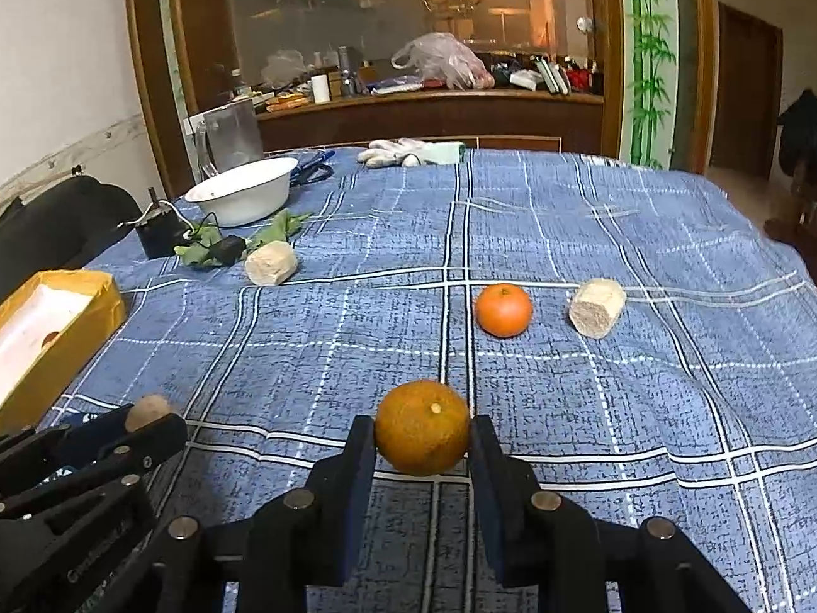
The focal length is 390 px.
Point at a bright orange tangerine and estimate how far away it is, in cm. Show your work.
Location: (503, 309)
Edges: (473, 310), (533, 310)
Size in the image = 533 − 473 = 60 px
Actual size ≈ 3.6 cm
Depth = focal length × actual size ÷ size in the image = 390 × 3.6 ÷ 60 = 23.4 cm
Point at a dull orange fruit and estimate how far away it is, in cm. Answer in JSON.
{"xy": [422, 427], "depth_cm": 11.0}
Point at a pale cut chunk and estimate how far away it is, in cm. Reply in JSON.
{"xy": [597, 307], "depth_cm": 21.4}
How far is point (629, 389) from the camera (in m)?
0.188
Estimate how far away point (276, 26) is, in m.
0.900
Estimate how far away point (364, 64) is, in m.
0.907
